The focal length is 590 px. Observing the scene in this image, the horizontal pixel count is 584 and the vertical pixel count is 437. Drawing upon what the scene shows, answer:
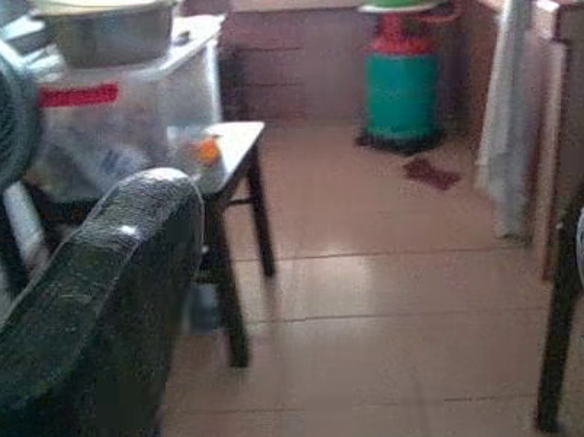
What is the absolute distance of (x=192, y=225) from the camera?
3.91 inches

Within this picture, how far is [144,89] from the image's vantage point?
996 millimetres

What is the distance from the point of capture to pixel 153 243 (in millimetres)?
81

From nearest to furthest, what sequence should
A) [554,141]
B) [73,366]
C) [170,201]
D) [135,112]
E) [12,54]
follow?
[73,366]
[170,201]
[12,54]
[135,112]
[554,141]

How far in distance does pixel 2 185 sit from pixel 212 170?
44.7 centimetres

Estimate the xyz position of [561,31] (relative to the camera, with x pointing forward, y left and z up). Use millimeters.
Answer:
(1138, -552, 383)

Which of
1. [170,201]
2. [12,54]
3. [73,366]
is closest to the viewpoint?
[73,366]

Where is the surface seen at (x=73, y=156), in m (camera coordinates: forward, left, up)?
(1.073, 0.378, 0.111)

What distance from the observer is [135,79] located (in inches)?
38.95

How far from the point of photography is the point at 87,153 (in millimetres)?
1071

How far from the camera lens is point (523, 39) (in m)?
1.323

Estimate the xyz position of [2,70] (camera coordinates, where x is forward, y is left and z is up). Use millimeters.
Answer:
(757, 355, 184)

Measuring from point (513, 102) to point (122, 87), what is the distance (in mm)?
913

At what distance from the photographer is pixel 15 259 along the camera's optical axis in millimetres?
962

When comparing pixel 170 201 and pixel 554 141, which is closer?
pixel 170 201

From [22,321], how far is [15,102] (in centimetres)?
78.4

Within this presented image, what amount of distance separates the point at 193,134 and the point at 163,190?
44.43 inches

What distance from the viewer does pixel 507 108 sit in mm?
1407

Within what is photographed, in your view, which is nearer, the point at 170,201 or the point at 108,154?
the point at 170,201

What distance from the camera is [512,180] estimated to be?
4.954ft

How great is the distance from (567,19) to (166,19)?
0.787m

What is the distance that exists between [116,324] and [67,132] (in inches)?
41.59
